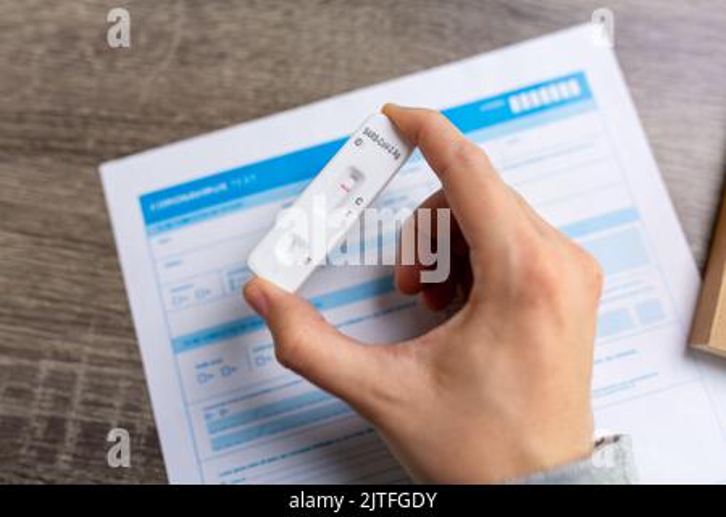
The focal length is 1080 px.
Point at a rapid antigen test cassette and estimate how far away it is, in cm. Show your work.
Location: (329, 204)
Opposite edges: (265, 278), (396, 128)
Span in pixels = sqrt((396 - 265)^2 + (278 - 128)^2) = 199 px
Physical span ≈ 6.7 cm
Distance = focal length * physical span / span in pixels = 1080 * 6.7 / 199 = 36.4 cm
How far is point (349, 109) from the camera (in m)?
0.412
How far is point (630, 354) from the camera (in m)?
0.396
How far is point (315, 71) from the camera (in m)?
0.415
